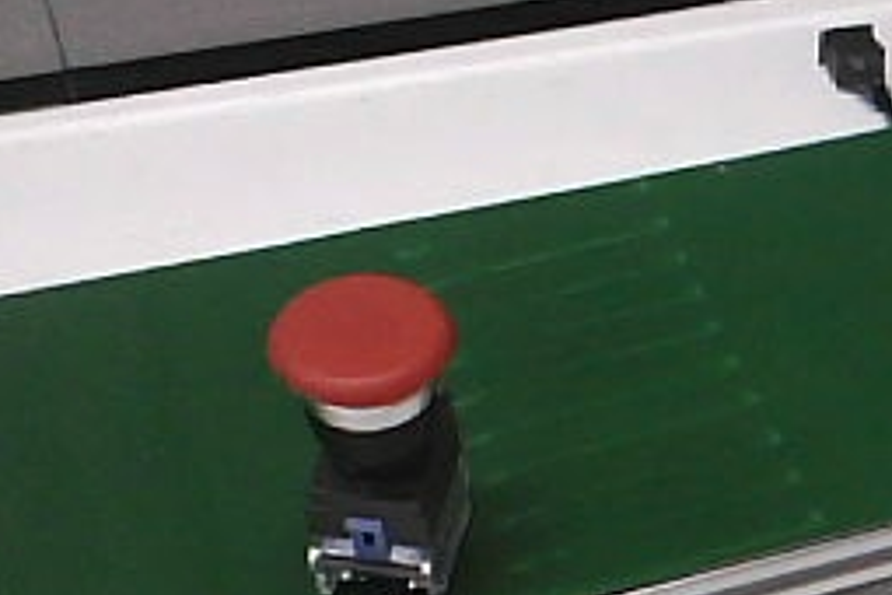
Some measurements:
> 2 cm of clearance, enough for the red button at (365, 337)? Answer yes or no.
No
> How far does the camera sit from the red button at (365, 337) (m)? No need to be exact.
0.34 m
